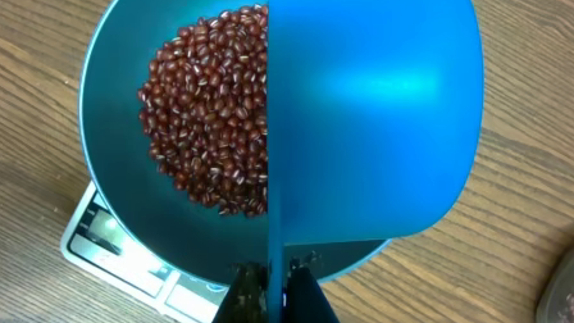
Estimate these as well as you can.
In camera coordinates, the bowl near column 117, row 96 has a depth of 8.0 inches.
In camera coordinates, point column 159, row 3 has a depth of 7.8 inches.
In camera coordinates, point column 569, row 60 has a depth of 11.7 inches.
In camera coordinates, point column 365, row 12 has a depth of 3.1 inches.
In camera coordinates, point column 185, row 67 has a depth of 8.8 inches.
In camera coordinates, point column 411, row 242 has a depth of 11.8 inches.
